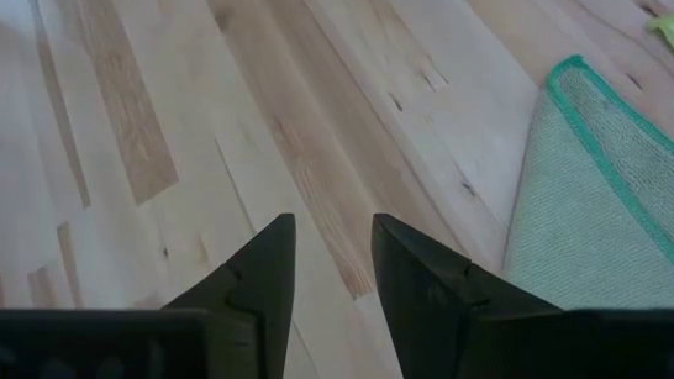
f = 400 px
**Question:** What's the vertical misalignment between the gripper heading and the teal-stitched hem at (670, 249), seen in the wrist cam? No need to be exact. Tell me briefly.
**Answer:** Go 3 inches down.

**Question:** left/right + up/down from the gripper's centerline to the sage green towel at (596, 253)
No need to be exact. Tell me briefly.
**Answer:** 6 inches to the right and 3 inches down.

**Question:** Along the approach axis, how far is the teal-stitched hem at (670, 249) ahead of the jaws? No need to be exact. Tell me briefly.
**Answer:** 4 inches.

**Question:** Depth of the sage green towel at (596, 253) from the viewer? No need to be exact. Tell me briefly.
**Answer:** Looks like 9 inches.

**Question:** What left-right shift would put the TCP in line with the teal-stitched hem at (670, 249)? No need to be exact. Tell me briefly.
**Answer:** About 8 inches to the right, I think.

